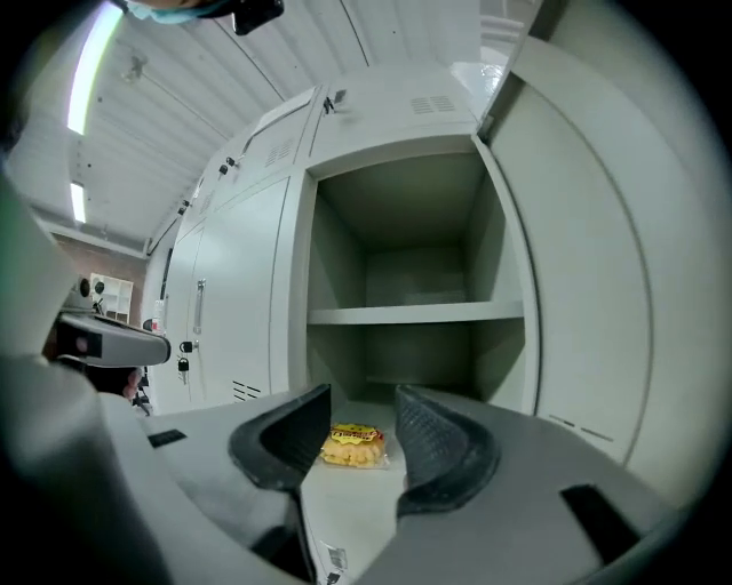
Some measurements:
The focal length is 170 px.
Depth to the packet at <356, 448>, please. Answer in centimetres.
17.3

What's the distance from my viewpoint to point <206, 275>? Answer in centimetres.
26.6

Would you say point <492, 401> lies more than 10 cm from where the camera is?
Yes.

